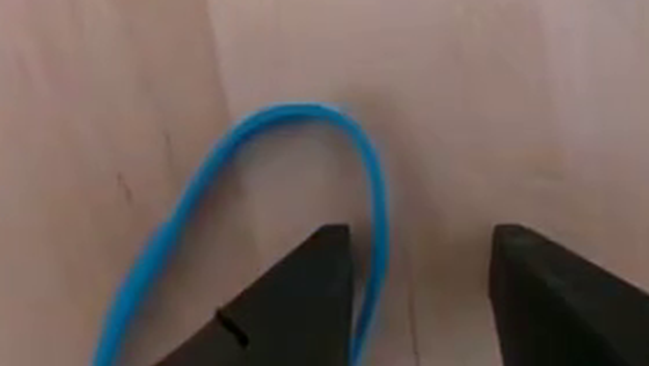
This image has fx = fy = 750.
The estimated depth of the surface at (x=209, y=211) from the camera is 10.4cm.
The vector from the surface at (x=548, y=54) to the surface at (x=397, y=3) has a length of 2.2cm.
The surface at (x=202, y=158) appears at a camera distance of 10.4cm.
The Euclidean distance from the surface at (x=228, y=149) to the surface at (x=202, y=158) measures 0.4cm.
